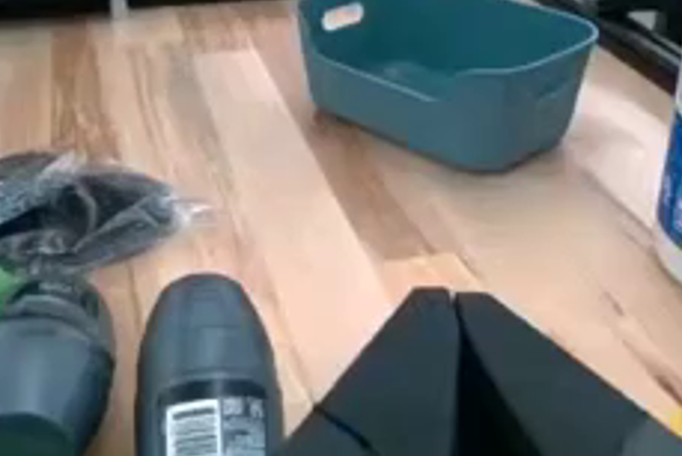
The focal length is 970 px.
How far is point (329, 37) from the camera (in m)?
0.565
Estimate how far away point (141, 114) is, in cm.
54.9
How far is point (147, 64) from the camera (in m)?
0.620
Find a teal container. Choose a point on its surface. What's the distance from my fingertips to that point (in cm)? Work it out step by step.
Where the fingertips would meet: at (453, 333), depth ≈ 10.9 cm
Teal container: at (469, 96), depth ≈ 46.3 cm
Ahead = object depth - fingertip depth = 46.3 - 10.9 = 35.4 cm
Right of the fingertips ≈ 4.2 cm
Down from the fingertips ≈ -5.3 cm
Total distance = √(ahead² + right² + down²) = √(35.4² + 4.2² + (-5.3)²) = 36.0 cm
